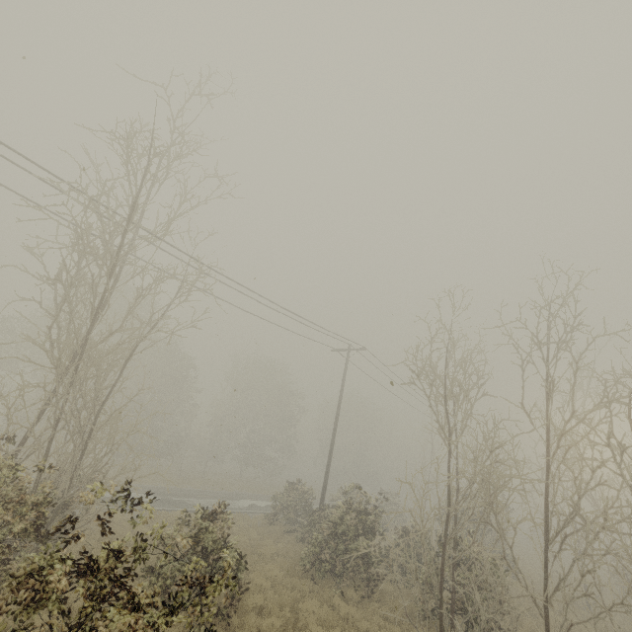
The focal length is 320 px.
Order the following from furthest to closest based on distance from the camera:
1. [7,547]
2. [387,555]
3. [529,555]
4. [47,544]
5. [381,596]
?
[529,555], [387,555], [381,596], [7,547], [47,544]

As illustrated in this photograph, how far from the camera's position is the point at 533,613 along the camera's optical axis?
14578 millimetres

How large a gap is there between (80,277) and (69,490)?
6766 mm

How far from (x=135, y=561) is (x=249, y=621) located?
20.4 ft

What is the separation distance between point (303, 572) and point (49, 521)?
9.25 metres

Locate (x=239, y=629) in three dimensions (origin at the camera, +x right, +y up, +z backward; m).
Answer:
(-2.05, -8.41, -8.48)

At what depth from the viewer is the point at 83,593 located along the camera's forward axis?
12.5 ft

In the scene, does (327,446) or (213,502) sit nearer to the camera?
(213,502)

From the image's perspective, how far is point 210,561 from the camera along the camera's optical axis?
28.3ft

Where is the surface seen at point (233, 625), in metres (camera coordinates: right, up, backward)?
(-2.24, -8.42, -8.59)

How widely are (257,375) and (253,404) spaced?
5.46 m

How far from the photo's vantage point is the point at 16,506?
20.5ft

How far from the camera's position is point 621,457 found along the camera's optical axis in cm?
748

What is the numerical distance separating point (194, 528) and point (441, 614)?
737 centimetres

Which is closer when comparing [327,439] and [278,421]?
[278,421]

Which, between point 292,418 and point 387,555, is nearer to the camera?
point 387,555

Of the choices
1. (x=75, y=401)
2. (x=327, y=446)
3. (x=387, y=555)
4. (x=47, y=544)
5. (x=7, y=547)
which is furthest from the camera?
(x=327, y=446)

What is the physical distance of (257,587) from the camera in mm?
10844

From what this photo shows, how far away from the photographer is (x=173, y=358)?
110 feet
